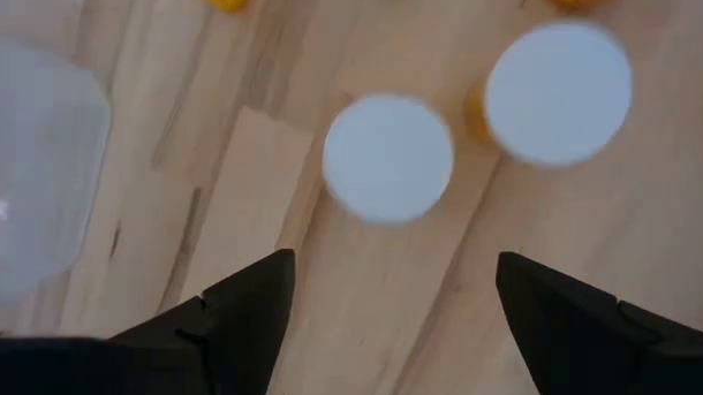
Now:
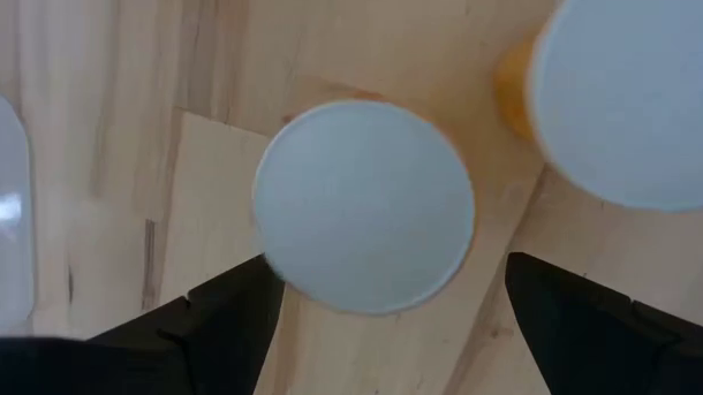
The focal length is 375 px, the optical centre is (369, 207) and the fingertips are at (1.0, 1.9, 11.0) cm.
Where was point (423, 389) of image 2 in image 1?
[400, 339]
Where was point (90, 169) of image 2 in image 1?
[156, 143]
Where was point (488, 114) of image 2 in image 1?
[461, 127]
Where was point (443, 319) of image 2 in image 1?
[418, 278]
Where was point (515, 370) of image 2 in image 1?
[470, 320]
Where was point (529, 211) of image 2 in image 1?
[484, 199]
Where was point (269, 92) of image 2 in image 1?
[309, 98]
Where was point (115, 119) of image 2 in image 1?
[186, 107]
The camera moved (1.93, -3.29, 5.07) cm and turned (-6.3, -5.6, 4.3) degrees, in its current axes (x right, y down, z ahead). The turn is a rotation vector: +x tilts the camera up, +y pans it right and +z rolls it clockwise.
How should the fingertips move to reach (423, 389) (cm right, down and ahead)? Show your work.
Match in image 1: (400, 339)
Lens distortion: small
Without the rotation = (400, 339) rotated by (6.3, 5.6, -4.3) degrees = (444, 292)
Parallax in y = 292 - 389 = -97 px
Pixels from centre = 292 - 207 = 85 px
Depth = (focal length · move down - pixels from centre · move ahead) / parallax = (375 · (-3.29) - 85 · 5.07) / (-97) = (-1233.75 - 430.95) / (-97) = -1664.7 / (-97) = 17.2 cm
Right of the camera = (x - centre x) · depth / focal length = (423 - 369) · 17.2 / 375 = 2.5 cm
Down from the camera = (y - centre y) · depth / focal length = (389 - 207) · 17.2 / 375 = 8.3 cm
From the fingertips = (right, down, depth) - fingertips = (2.5, 8.3, 17.2) - (1.0, 1.9, 11.0) = (1.5, 6.4, 6.2) cm
Is that point where the fingertips would close? no
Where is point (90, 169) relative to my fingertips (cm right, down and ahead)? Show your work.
Match in image 1: (156, 143)
Lens distortion: small
Without the rotation = (156, 143) rotated by (6.3, 5.6, -4.3) degrees = (193, 118)
Parallax in x = 193 - 90 = 103 px
Pixels from centre = 193 - 369 = -176 px
Depth = (focal length · move right - pixels from centre · move ahead) / parallax = (375 · 1.93 - (-176) · 5.07) / 103 = (723.75 - (-892.32)) / 103 = 1616.07 / 103 = 15.7 cm
Right of the camera ≈ -11.9 cm
Down from the camera ≈ -1.6 cm
From the fingertips = (right, down, depth) - fingertips = (-11.9, -1.6, 15.7) - (1.0, 1.9, 11.0) = (-12.9, -3.5, 4.7) cm
Is that point where the fingertips would close? no
